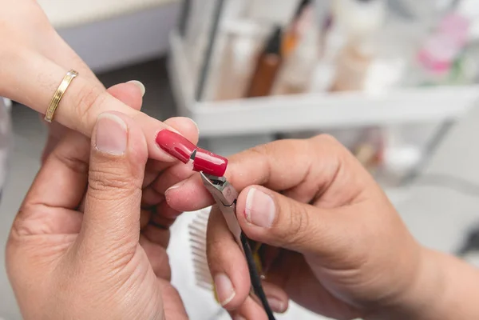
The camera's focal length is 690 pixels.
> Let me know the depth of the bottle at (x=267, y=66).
110.1 cm
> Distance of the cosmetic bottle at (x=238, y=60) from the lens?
114.7 cm
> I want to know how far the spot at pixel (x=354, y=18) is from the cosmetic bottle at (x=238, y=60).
20.9 cm
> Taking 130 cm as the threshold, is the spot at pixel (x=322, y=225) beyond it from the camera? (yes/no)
No
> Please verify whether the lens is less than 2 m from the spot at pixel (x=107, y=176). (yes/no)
Yes
